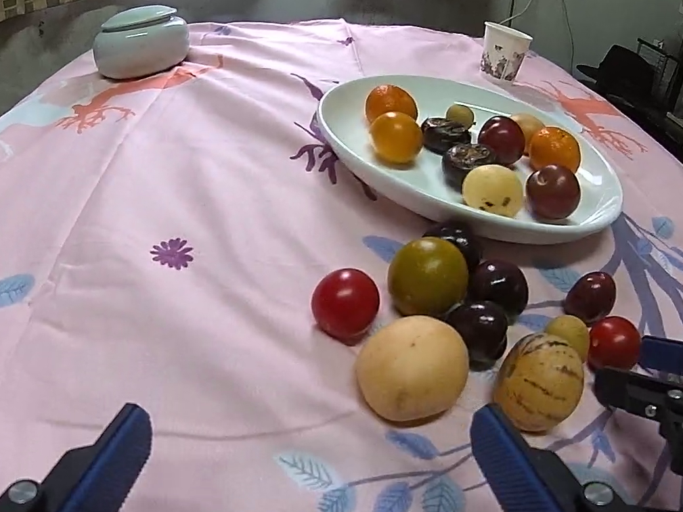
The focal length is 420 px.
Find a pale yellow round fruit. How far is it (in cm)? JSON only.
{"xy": [412, 366], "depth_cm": 14.9}
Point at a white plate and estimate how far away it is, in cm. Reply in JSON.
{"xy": [416, 197], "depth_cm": 22.4}
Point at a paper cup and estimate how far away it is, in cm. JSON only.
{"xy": [506, 45], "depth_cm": 44.8}
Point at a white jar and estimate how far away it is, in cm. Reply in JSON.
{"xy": [138, 42], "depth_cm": 43.3}
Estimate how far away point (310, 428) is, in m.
0.16
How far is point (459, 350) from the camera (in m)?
0.16
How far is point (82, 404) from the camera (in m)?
0.16
